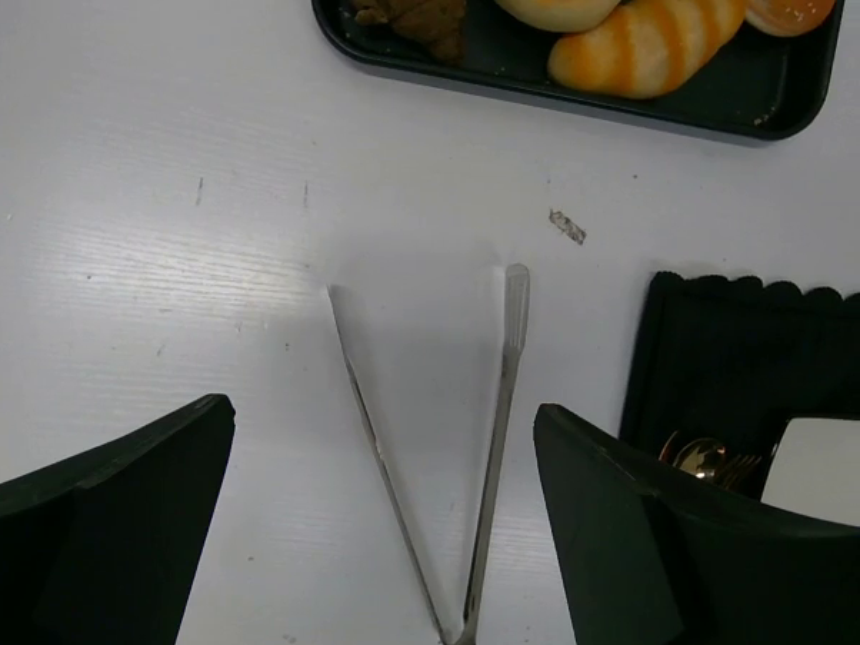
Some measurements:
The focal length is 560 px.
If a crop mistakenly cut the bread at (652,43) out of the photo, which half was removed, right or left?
right
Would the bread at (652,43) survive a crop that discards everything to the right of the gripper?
no
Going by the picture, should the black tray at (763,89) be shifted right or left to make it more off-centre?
right
